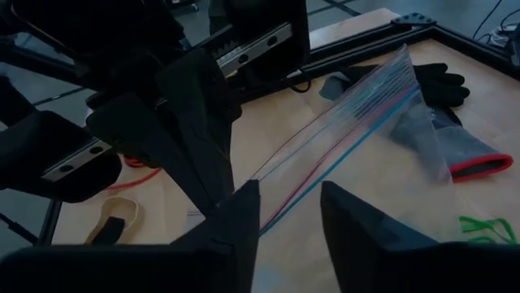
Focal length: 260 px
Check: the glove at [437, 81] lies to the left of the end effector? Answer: No
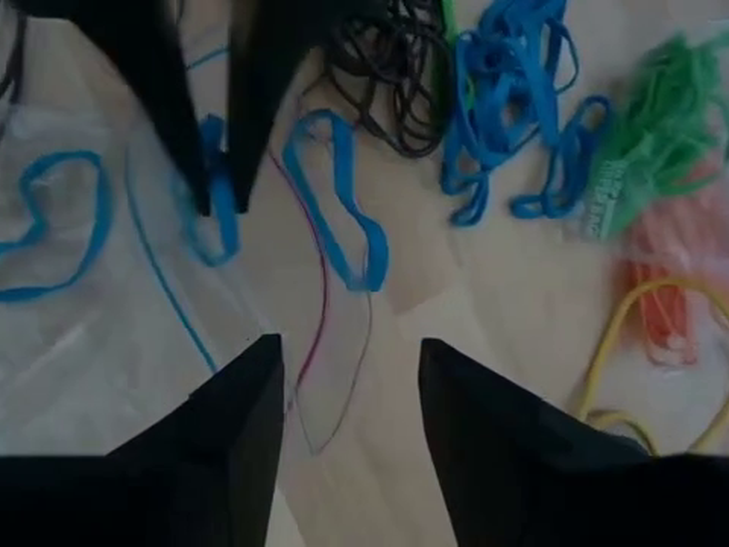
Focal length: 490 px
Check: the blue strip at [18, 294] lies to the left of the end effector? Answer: Yes
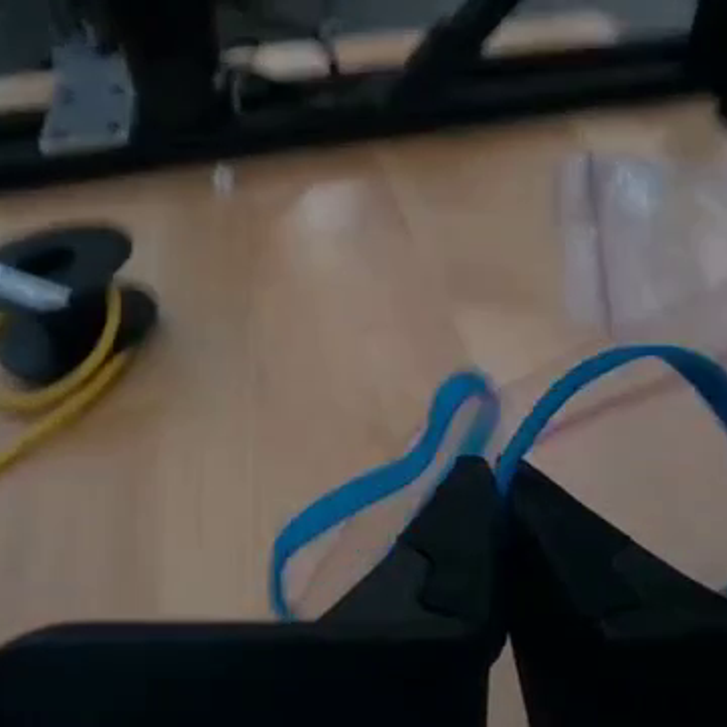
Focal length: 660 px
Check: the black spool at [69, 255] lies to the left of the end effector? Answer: Yes
